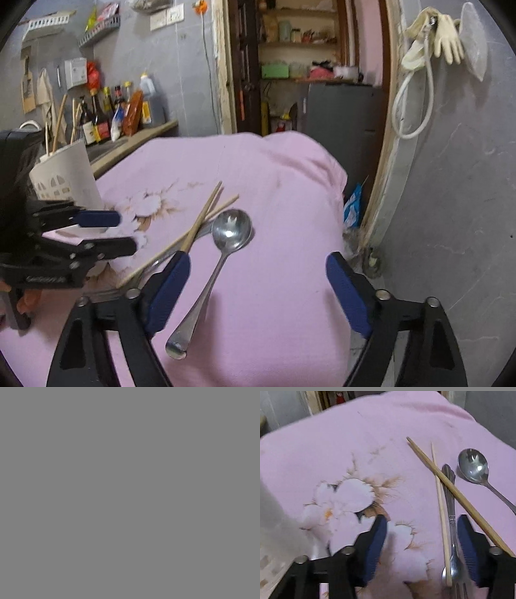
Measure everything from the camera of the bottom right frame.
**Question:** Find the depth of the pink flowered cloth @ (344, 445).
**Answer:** 25.0 cm

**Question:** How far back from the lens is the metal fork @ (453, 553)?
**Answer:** 13.6 cm

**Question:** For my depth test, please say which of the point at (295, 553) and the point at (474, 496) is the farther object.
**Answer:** The point at (474, 496)

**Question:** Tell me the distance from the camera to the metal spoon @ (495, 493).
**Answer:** 16.0 cm

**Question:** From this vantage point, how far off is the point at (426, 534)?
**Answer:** 15.3 cm

